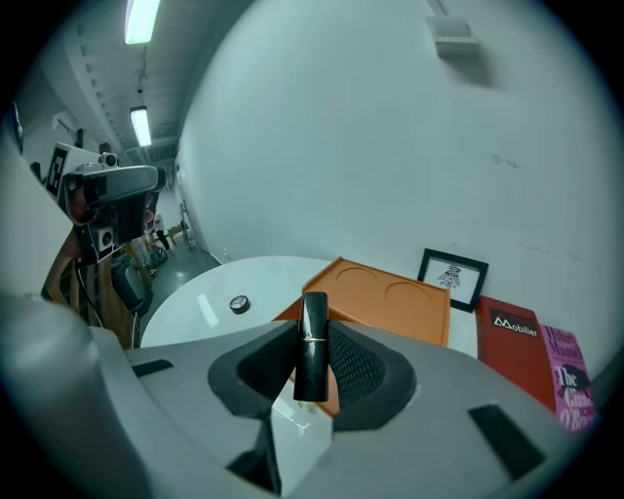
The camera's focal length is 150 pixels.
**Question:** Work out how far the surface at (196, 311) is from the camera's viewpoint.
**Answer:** approximately 32.9 cm

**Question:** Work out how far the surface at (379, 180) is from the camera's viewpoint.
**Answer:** approximately 30.9 cm

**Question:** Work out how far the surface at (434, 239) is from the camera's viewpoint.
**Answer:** approximately 27.6 cm

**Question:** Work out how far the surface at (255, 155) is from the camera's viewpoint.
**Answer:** approximately 55.4 cm

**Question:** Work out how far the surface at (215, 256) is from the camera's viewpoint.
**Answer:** approximately 203.7 cm

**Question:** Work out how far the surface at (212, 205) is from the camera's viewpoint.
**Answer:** approximately 124.3 cm

